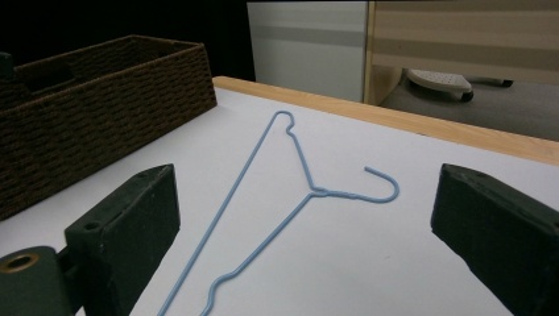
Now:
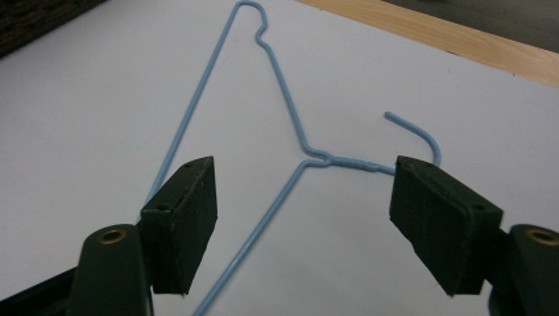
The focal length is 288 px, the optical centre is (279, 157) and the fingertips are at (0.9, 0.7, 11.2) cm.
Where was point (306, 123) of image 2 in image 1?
[314, 174]
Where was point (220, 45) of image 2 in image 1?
[264, 135]
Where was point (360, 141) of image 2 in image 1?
[347, 183]
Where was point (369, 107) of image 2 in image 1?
[356, 165]
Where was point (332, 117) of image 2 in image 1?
[331, 171]
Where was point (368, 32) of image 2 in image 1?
[361, 124]
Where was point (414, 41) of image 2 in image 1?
[392, 128]
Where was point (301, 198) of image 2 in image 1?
[306, 212]
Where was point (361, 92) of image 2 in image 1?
[351, 157]
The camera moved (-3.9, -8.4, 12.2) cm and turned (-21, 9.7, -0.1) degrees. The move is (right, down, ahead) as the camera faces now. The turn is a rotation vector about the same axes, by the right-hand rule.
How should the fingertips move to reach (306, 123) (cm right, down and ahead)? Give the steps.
Same point in image 1: (314, 174)
Lens distortion: small
Corrected for the turn = (314, 174) rotated by (21, -9.7, 0.1) degrees = (265, 66)
Parallax in y = 66 − 123 = -57 px
Pixels from centre = 66 − 157 = -91 px
Depth = (focal length × move down − pixels from centre × move ahead) / parallax = (288 × (-8.4) − (-91) × 12.2) / (-57) = (-2419.2 − (-1110.2)) / (-57) = -1309 / (-57) = 23.0 cm
Right of the camera = (x − centre x) × depth / focal length = (306 − 279) × 23.0 / 288 = 2.2 cm
Down from the camera = (y − centre y) × depth / focal length = (123 − 157) × 23.0 / 288 = -2.7 cm
Offset = (right, down, depth) − fingertips = (2.2, -2.7, 23.0) − (0.9, 0.7, 11.2) = (1.3, -3.4, 11.8) cm
Would closing now pinch that exact spot? no
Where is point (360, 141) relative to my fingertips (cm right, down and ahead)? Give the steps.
Same point in image 1: (347, 183)
Lens distortion: small
Corrected for the turn = (347, 183) rotated by (21, -9.7, 0.1) degrees = (298, 76)
Parallax in y = 76 − 141 = -65 px
Pixels from centre = 76 − 157 = -81 px
Depth = (focal length × move down − pixels from centre × move ahead) / parallax = (288 × (-8.4) − (-81) × 12.2) / (-65) = (-2419.2 − (-988.2)) / (-65) = -1431 / (-65) = 22.0 cm
Right of the camera = (x − centre x) × depth / focal length = (360 − 279) × 22.0 / 288 = 6.2 cm
Down from the camera = (y − centre y) × depth / focal length = (141 − 157) × 22.0 / 288 = -1.2 cm
Offset = (right, down, depth) − fingertips = (6.2, -1.2, 22.0) − (0.9, 0.7, 11.2) = (5.3, -1.9, 10.8) cm
Would closing now pinch that exact spot? no
